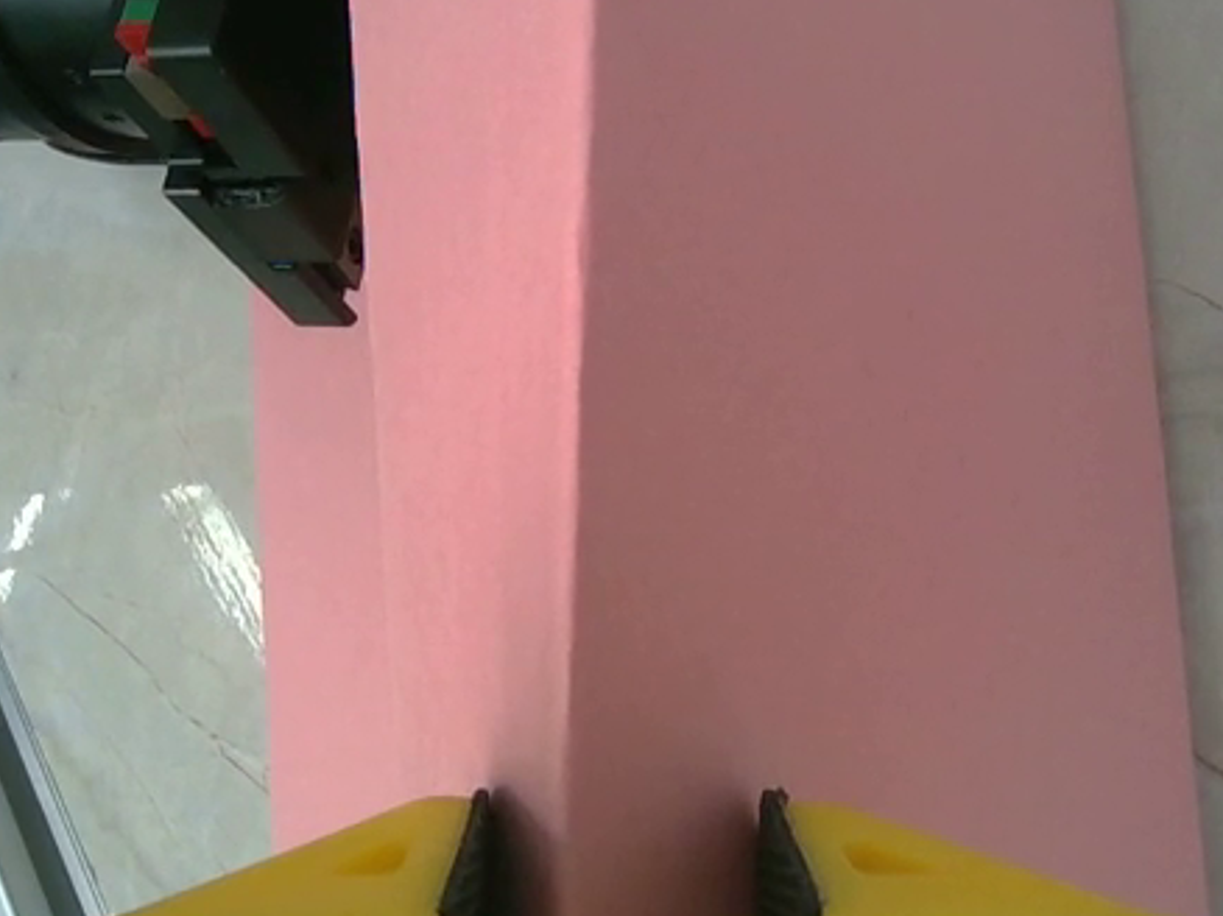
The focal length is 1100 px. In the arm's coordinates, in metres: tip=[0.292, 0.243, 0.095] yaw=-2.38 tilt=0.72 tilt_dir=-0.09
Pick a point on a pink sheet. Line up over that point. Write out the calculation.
Pink sheet: at (724, 459)
Spot straight below the gripper: (632, 861)
Gap right in the picture ≈ 0.008 m
Gap up in the picture ≈ 0.033 m
Picture right, in the arm's axes = (cos(yaw), sin(yaw)) = (cos(-2.38), sin(-2.38)) = (-0.724, -0.690)
Picture up, in the arm's axes = (-sin(yaw), cos(yaw)) = (0.690, -0.724)
Move = gap right × picture right + gap up × picture up = 0.008 × (-0.724, -0.690) + 0.033 × (0.690, -0.724) = (0.017, -0.029) m
New position = tip + move = (0.292, 0.243) + (0.017, -0.029) = (0.309, 0.214) m
Distance to move = √(0.017² + (-0.029)²) = 0.034 m
Already lined up (within 0.02 m)? 0.034 ≥ 0.02, so no
